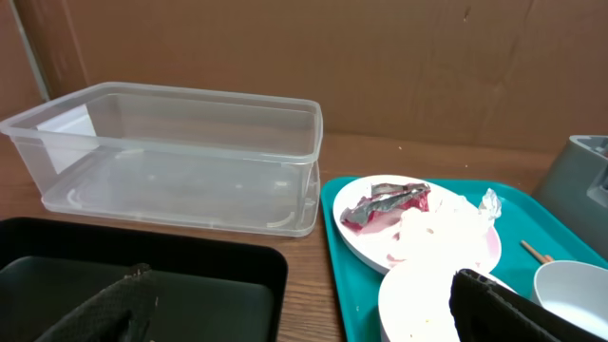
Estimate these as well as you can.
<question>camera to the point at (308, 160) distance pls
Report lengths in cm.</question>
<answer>I'd estimate 29.0 cm.</answer>
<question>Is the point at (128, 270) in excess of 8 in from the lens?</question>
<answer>yes</answer>
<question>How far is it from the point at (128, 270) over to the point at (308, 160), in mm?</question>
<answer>The distance is about 199 mm.</answer>
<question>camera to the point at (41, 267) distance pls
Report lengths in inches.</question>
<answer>Around 11.2 in.</answer>
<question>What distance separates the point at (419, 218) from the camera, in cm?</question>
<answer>35.9 cm.</answer>
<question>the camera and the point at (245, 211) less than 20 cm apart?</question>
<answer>no</answer>
